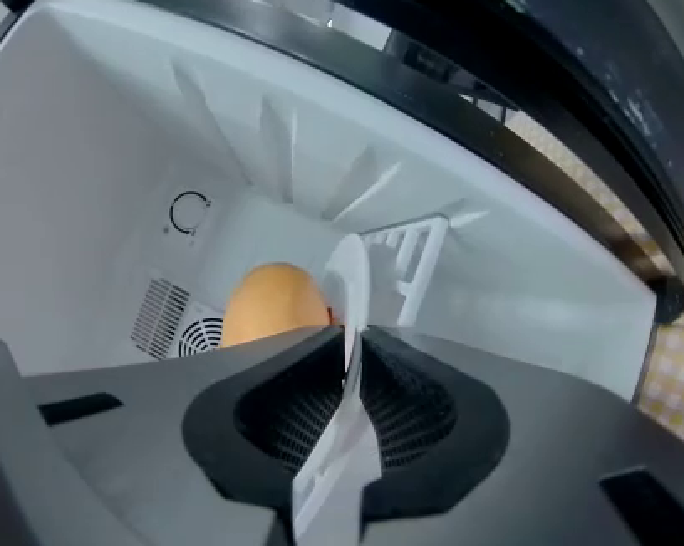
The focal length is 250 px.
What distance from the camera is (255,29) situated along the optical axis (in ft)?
0.182

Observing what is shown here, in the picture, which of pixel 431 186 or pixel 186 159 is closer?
pixel 431 186

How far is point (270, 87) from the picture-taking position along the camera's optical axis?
2.59 inches

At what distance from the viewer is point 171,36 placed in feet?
0.173

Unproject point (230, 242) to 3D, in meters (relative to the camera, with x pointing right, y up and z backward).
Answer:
(-0.115, 0.028, -0.250)

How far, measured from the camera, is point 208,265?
24.9cm

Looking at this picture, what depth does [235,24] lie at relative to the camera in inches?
2.12

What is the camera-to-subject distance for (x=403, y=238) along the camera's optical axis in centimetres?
14.6

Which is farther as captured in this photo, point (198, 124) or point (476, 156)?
point (198, 124)

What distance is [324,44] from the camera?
0.060 metres

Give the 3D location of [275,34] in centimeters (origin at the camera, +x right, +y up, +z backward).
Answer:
(-2.3, 7.5, -5.7)

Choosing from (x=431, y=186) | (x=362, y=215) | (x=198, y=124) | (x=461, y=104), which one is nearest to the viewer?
(x=461, y=104)

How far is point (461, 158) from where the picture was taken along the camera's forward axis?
73 millimetres

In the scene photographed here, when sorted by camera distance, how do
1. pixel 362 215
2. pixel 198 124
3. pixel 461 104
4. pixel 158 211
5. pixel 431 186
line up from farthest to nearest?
1. pixel 158 211
2. pixel 362 215
3. pixel 198 124
4. pixel 431 186
5. pixel 461 104

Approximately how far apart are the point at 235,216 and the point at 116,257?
0.124 m

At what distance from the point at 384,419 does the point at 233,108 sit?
0.144 metres

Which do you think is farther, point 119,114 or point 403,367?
point 119,114

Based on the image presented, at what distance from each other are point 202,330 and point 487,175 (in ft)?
0.912

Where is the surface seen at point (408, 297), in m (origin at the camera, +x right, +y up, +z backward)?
(0.033, -0.013, -0.127)

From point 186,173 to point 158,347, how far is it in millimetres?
190

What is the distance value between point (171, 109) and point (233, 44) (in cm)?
8.6

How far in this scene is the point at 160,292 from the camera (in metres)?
0.243

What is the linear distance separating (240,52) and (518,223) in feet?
0.402
